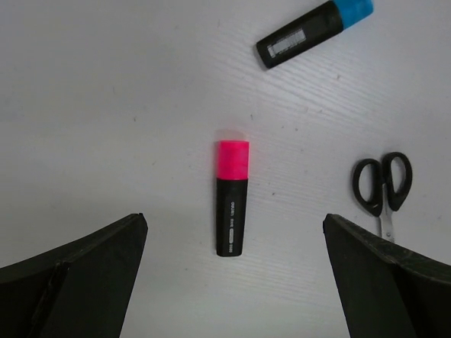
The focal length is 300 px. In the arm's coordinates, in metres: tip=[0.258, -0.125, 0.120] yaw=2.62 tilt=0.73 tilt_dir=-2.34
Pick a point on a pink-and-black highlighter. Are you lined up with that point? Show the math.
Pink-and-black highlighter: at (231, 200)
Where the gripper would land if it went straight down: (211, 181)
Error right in the image ≈ 0.015 m
Error up in the image ≈ -0.014 m
Image right, in the arm's axes = (cos(yaw), sin(yaw)) = (cos(2.62), sin(2.62)) = (-0.867, 0.498)
Image up, in the arm's axes = (-sin(yaw), cos(yaw)) = (-0.498, -0.867)
Move = error right · image right + error up · image up = 0.015 · (-0.867, 0.498) + (-0.014) · (-0.498, -0.867) = (-0.006, 0.020) m
Goal = tip + move = (0.258, -0.125) + (-0.006, 0.020) = (0.252, -0.105) m
Length of the move = √((-0.006)² + 0.020²) = 0.021 m
Lined up (within 0.02 m)? 0.021 ≥ 0.02, so no
